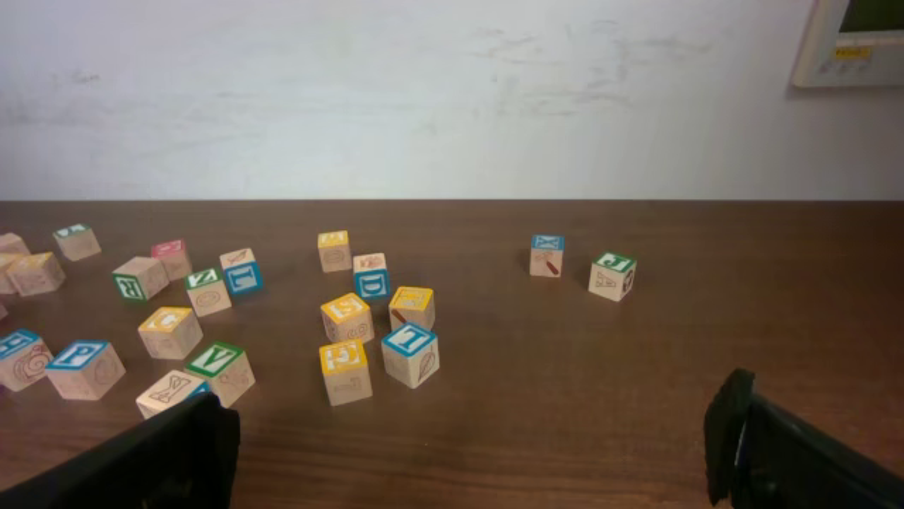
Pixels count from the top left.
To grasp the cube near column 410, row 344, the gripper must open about 0.046 metres.
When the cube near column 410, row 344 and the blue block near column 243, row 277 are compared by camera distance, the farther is the blue block.
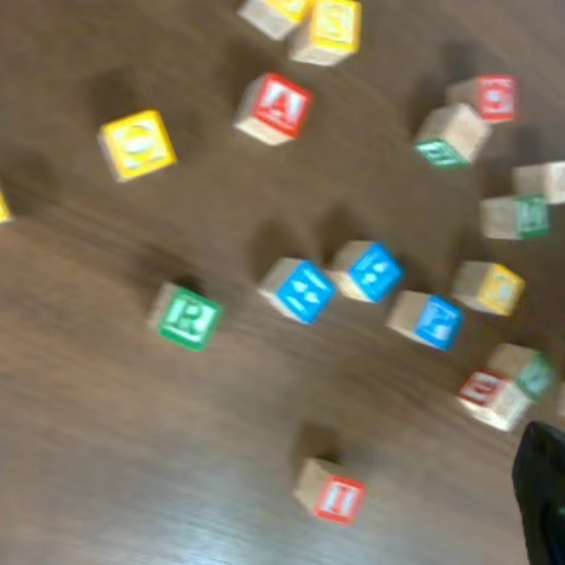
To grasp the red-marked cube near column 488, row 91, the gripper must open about 0.029 metres.
